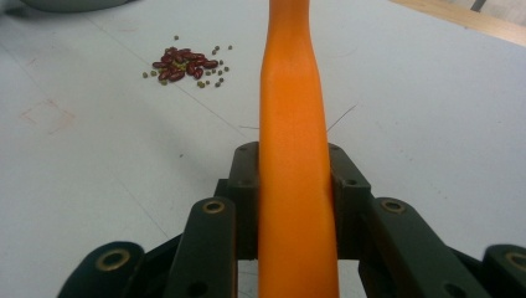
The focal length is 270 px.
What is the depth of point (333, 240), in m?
0.08
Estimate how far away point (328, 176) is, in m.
0.08
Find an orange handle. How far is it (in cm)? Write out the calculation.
Position in the image: (294, 143)
Edges: (259, 148), (328, 148)
Span in the image = 328 - 259 = 69 px
Physical span ≈ 2.3 cm
Depth = focal length × physical span / span in the image = 270 × 2.3 / 69 = 9.0 cm
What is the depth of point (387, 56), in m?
0.29
